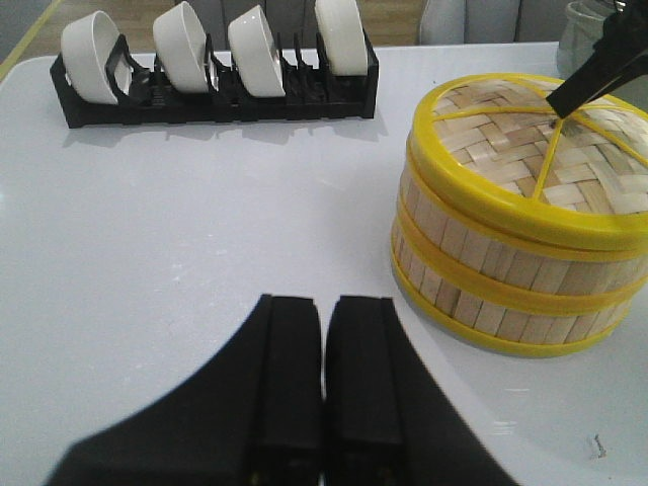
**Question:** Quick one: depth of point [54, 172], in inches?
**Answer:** Estimated at 22.8 in.

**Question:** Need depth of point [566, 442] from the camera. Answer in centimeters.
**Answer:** I'd say 36.0 cm.

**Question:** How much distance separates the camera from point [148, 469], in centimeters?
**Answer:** It's roughly 6.1 cm from the lens.

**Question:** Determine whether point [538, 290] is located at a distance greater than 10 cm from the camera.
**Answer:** yep

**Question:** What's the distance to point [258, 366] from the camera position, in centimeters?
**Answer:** I'd say 8.6 cm.

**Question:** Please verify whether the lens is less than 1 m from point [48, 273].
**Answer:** yep

